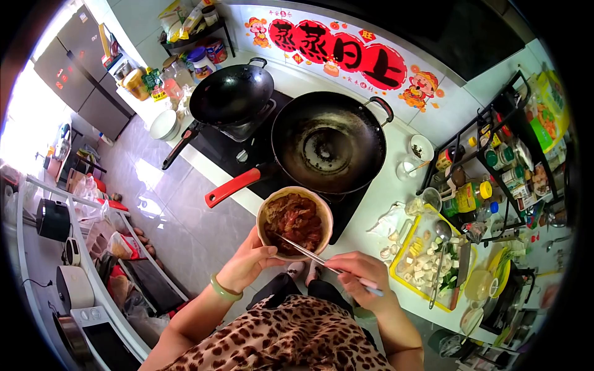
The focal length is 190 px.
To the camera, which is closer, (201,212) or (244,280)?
(244,280)

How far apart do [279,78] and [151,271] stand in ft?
4.841

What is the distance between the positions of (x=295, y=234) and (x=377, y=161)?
32.9 centimetres

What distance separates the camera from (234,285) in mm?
308

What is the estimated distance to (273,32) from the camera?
0.603 meters

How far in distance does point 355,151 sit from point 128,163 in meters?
2.330

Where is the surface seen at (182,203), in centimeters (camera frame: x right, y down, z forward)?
(-93.3, 17.1, 147.0)

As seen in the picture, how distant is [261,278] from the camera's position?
1.205 metres

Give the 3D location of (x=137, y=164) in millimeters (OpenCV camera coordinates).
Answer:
(-3001, -394, 2850)

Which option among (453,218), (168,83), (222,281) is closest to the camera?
(222,281)

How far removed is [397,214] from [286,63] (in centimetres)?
77.9

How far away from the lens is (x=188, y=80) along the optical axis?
75.2cm

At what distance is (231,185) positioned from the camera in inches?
16.70

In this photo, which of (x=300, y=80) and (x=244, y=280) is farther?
(x=300, y=80)

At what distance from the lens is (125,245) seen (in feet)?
3.313

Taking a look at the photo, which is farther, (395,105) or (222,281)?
(395,105)

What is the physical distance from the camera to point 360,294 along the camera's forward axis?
223mm

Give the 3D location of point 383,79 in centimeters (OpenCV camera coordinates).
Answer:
(33.4, -37.1, 53.5)

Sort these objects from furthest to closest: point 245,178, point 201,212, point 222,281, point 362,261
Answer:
1. point 201,212
2. point 245,178
3. point 222,281
4. point 362,261

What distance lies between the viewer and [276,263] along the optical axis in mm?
359

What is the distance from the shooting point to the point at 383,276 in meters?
0.222

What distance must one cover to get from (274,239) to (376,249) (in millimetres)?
384

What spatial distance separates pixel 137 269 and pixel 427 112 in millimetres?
1758
